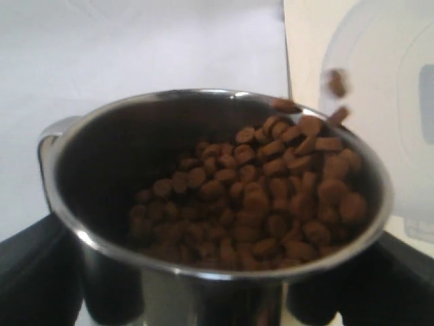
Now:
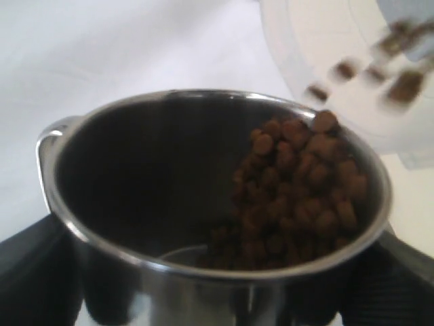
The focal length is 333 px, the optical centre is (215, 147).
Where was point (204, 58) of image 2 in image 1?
[214, 51]
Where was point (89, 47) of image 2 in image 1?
out of view
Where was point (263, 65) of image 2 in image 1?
[262, 82]
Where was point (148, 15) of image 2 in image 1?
out of view
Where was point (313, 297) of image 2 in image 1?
on the gripper
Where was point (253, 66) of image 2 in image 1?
[254, 79]
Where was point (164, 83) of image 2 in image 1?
[167, 56]
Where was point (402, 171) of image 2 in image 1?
hidden
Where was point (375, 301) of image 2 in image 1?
on the gripper
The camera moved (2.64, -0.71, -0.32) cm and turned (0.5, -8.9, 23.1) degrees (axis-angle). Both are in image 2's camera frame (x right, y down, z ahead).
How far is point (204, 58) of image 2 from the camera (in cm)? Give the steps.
Match in image 1: (214, 51)
Lens distortion: small
Corrected for the turn = (214, 51) rotated by (-0.5, 8.9, -23.1) degrees = (227, 52)
Disparity in x = 227 − 204 = 23 px
Pixels from centre = 227 − 215 = 12 px
Depth = (focal length × move right − pixels from centre × move ahead) / disparity = (333 × 2.64 − 12 × (-0.32)) / 23 = (879.12 − (-3.84)) / 23 = 882.96 / 23 = 38.4 cm
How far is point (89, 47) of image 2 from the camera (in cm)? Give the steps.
Match in image 1: out of view, so can't triangulate
Depth ≈ 34.6 cm
